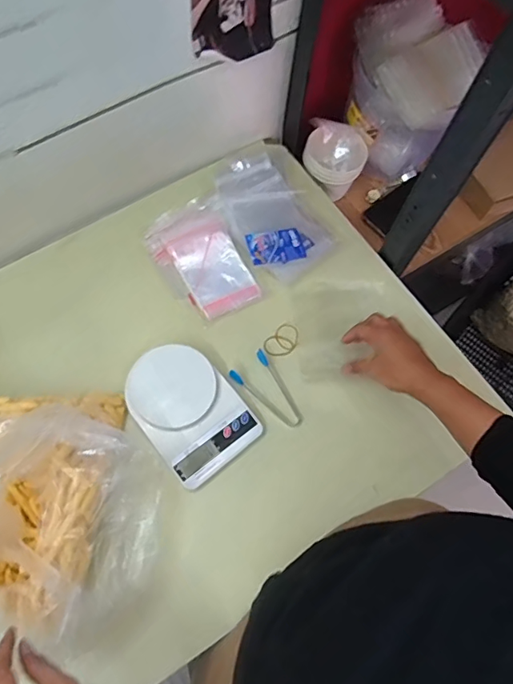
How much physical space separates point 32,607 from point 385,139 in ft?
2.955

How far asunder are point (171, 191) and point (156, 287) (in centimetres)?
18.7

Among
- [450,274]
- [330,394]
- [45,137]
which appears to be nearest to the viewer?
[45,137]

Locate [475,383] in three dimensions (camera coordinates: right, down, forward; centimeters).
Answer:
(31.3, 6.0, 73.1)

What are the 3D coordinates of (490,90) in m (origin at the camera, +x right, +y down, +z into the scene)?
(0.228, -0.247, 0.498)

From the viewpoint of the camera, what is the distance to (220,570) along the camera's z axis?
2.007ft

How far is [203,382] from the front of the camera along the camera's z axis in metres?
0.662

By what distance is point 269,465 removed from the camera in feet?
2.157

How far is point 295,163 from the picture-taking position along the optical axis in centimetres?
84.5

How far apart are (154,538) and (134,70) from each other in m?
0.571

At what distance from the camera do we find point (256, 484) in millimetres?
648

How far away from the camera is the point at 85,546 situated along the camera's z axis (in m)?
0.584

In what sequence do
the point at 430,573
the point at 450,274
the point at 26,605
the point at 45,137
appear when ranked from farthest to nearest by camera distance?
the point at 450,274 → the point at 45,137 → the point at 26,605 → the point at 430,573

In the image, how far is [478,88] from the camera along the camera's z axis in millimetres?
502

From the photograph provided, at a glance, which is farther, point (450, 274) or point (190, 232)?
point (450, 274)

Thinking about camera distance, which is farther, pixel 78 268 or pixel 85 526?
pixel 78 268

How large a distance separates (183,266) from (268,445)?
0.290 m

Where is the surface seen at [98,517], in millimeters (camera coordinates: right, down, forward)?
(-192, 214, 590)

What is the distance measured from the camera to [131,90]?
61.3 centimetres

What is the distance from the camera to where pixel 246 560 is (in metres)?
0.617

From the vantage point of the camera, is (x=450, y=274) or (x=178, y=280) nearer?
(x=178, y=280)

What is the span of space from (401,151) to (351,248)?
0.251 metres

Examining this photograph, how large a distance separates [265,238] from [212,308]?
0.447 feet
